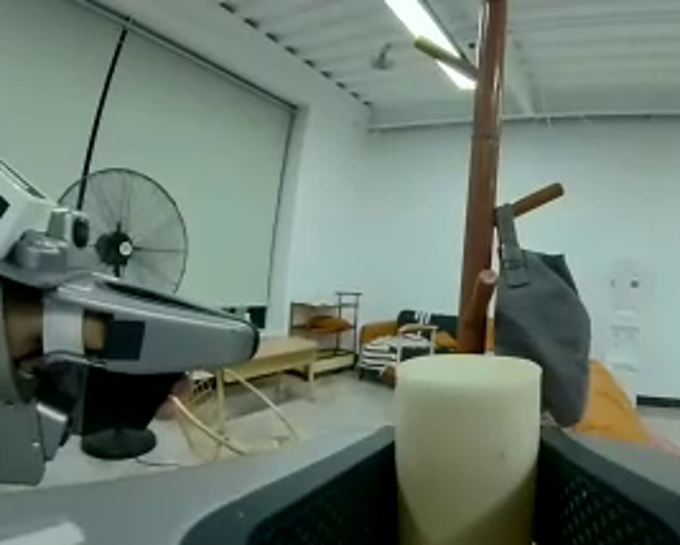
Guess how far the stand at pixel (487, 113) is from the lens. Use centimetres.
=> 37.6 centimetres.
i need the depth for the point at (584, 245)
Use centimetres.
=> 285.1 centimetres.
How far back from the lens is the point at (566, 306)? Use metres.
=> 0.324 metres.
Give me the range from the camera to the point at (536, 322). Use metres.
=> 0.323 metres.
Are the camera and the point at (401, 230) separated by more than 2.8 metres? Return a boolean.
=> True
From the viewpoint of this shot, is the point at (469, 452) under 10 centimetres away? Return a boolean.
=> True
